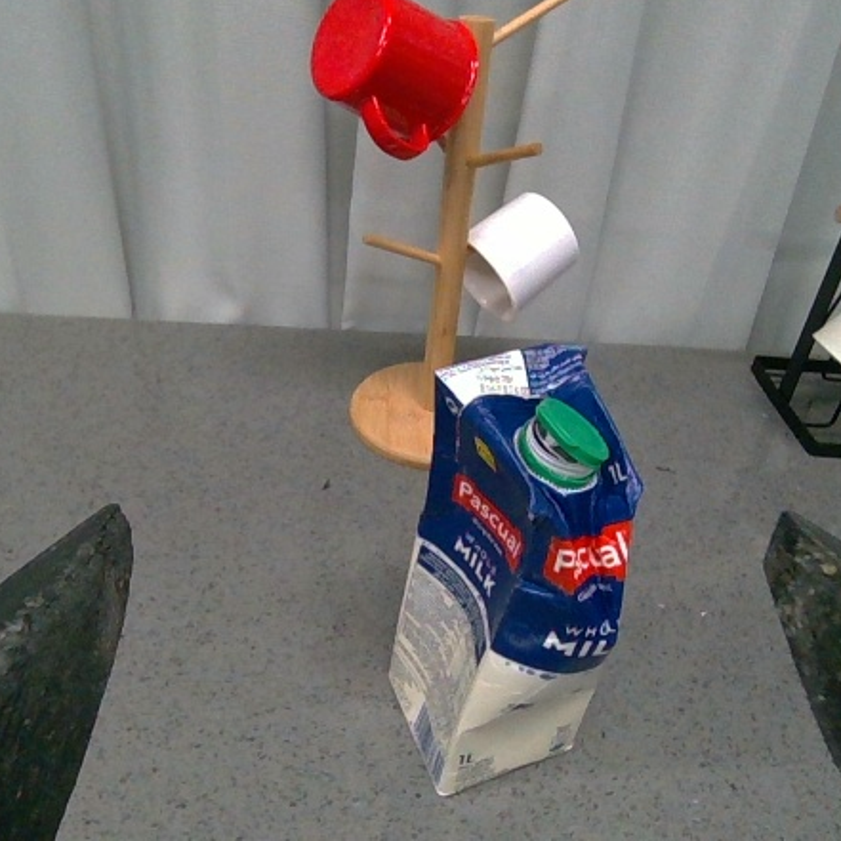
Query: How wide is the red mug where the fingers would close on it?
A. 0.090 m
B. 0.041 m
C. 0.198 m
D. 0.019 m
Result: A. 0.090 m
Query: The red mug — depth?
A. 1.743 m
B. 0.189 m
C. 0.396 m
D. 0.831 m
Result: C. 0.396 m
